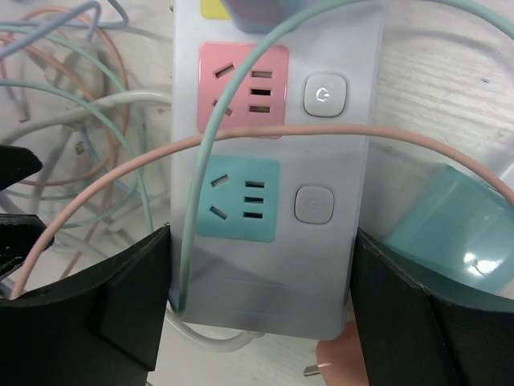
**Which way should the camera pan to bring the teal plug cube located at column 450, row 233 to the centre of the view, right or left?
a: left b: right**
b

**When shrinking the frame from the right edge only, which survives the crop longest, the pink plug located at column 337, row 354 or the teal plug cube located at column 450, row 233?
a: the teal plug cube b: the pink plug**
b

